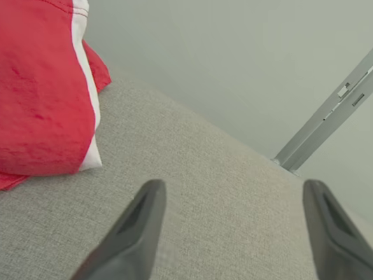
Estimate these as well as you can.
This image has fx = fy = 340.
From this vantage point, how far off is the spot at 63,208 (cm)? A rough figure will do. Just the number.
26
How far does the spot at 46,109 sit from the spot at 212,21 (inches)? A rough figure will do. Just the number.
22
